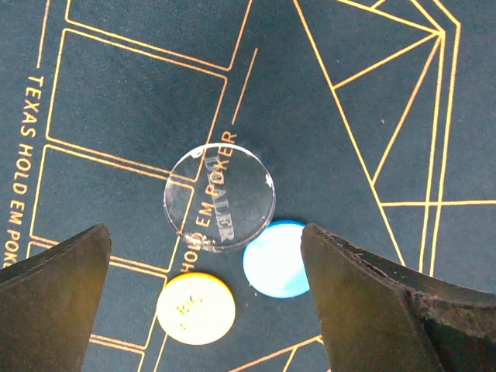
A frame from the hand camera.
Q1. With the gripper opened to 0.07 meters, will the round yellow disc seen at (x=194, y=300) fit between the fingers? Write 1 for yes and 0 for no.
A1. 1

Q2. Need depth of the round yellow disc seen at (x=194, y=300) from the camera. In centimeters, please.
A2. Around 21.2 centimeters.

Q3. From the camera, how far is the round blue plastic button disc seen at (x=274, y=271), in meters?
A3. Roughly 0.205 meters from the viewpoint.

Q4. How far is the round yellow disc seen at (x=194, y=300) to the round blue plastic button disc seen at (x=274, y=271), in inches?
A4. I'd say 2.1 inches.

